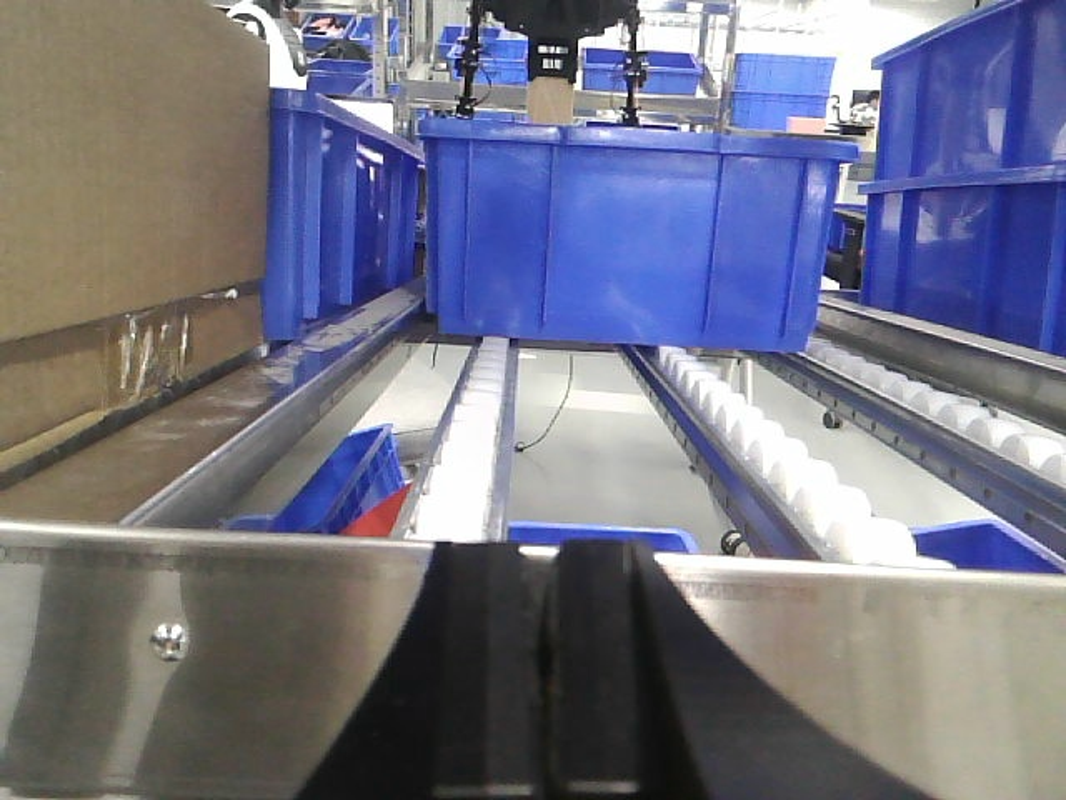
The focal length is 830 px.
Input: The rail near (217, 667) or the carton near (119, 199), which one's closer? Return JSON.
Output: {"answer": "rail"}
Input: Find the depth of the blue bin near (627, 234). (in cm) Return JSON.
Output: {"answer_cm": 66.3}
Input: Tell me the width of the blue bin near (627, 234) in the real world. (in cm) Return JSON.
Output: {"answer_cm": 17.3}
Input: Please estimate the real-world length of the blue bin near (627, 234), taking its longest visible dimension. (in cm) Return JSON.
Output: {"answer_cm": 32.5}
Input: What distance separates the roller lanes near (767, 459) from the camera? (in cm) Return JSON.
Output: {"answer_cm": 39.5}
